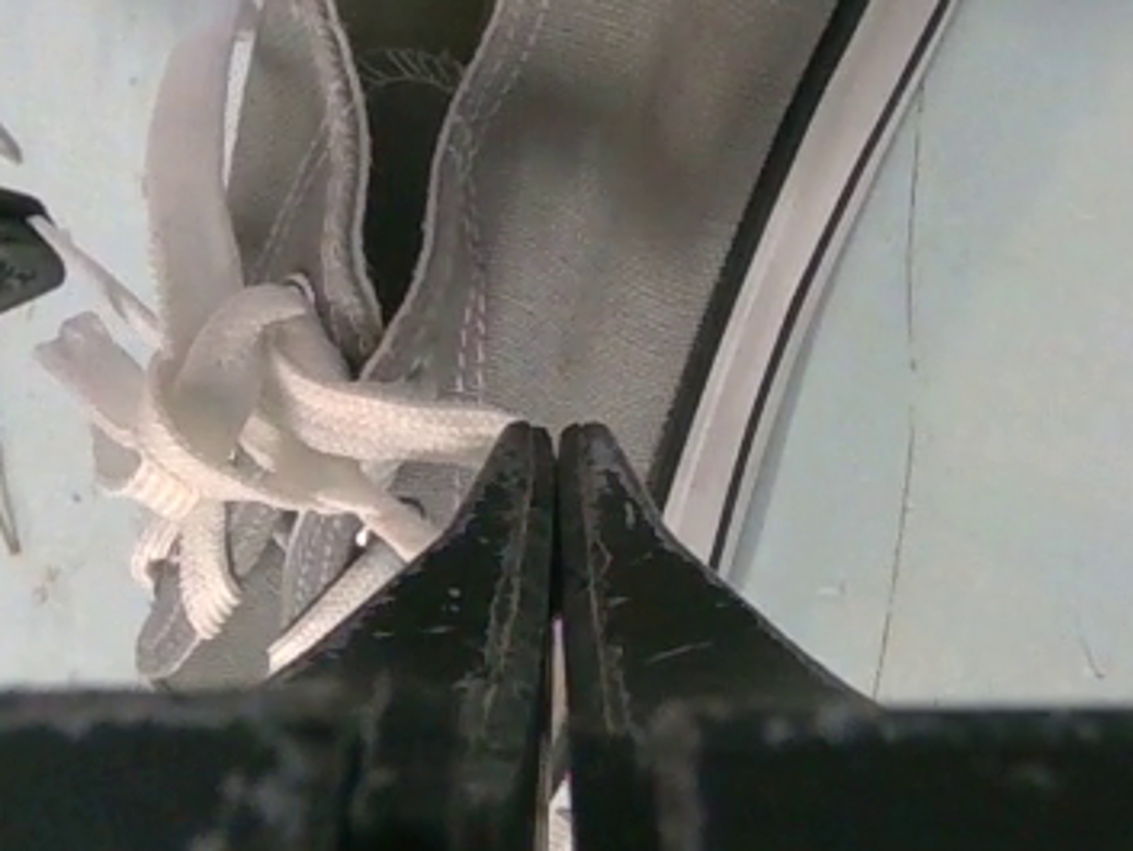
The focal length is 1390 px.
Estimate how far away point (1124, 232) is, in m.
0.16
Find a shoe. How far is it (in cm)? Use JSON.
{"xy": [592, 27], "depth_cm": 15.5}
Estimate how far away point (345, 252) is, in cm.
15.3
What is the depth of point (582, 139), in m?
0.16
